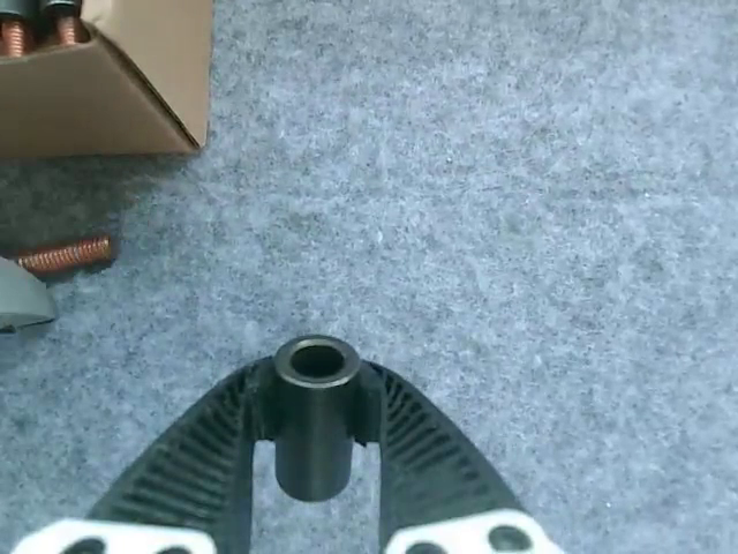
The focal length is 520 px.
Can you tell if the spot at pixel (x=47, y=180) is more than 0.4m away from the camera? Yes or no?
No
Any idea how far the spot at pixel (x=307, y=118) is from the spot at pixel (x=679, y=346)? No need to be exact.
0.14m
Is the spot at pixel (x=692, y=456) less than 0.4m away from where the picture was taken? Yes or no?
Yes
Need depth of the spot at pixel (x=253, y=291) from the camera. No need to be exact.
0.17m
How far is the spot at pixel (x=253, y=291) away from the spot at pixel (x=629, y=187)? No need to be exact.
0.12m
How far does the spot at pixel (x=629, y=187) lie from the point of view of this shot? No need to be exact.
0.17m
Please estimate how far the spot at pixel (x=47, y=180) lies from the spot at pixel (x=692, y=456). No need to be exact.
0.22m
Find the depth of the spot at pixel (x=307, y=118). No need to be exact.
0.17m
